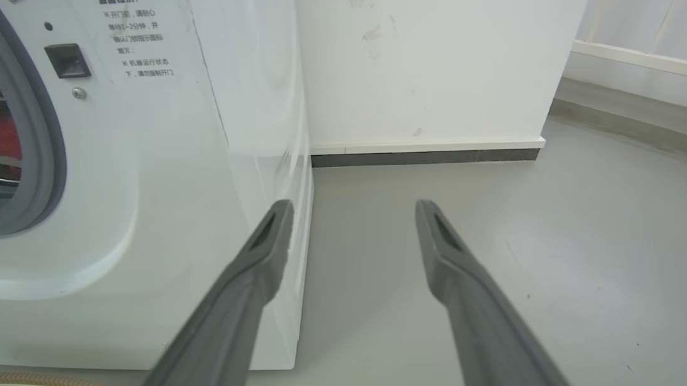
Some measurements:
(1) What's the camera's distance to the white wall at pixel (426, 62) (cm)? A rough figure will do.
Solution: It's about 77 centimeters away.
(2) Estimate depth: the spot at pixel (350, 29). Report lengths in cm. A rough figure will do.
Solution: The depth is 73 centimeters.
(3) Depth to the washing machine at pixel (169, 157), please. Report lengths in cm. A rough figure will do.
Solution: 23 centimeters from the camera.
